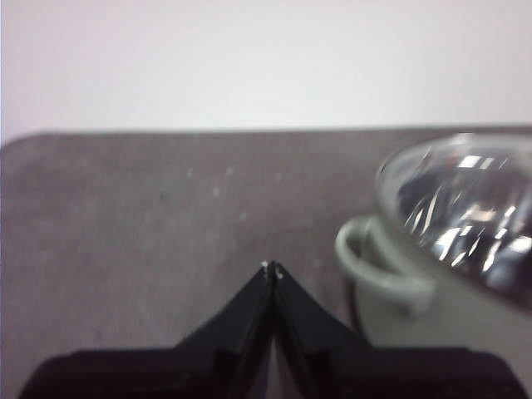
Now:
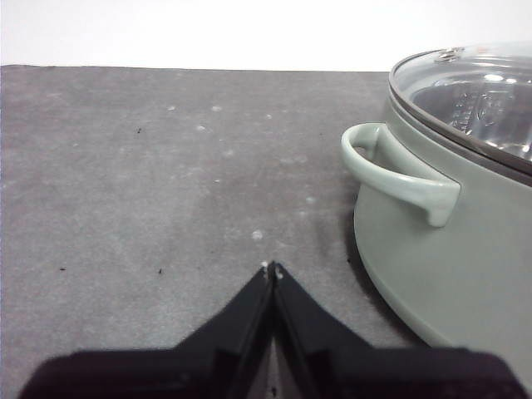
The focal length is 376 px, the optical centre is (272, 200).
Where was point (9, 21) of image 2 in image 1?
[43, 94]
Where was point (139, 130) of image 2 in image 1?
[161, 196]
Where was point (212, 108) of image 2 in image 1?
[226, 171]
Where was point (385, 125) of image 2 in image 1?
[375, 218]
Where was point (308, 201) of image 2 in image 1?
[315, 264]
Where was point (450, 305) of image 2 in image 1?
hidden
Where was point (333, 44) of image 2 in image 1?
[336, 105]
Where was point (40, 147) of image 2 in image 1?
[74, 216]
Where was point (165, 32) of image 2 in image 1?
[184, 101]
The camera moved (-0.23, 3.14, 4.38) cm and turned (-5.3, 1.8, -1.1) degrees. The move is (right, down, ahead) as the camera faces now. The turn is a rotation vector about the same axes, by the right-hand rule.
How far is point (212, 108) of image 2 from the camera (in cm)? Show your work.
Same point in image 1: (226, 171)
Lens distortion: small
With the camera's turn undone = (226, 171) rotated by (5.3, -1.8, 1.1) degrees = (214, 134)
Shift in y = 134 - 108 = 26 px
Pixels from centre = 134 - 200 = -66 px
Depth = (focal length × move down - pixels from centre × move ahead) / shift = (376 × 3.14 - (-66) × 4.38) / 26 = (1180.64 - (-289.08)) / 26 = 1469.72 / 26 = 56.5 cm
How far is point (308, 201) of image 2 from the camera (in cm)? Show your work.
Same point in image 1: (315, 264)
Lens distortion: small
With the camera's turn undone = (315, 264) rotated by (5.3, -1.8, 1.1) degrees = (302, 229)
Shift in y = 229 - 201 = 28 px
Pixels from centre = 229 - 200 = 29 px
Depth = (focal length × move down - pixels from centre × move ahead) / shift = (376 × 3.14 - 29 × 4.38) / 28 = (1180.64 - 127.02) / 28 = 1053.62 / 28 = 37.6 cm
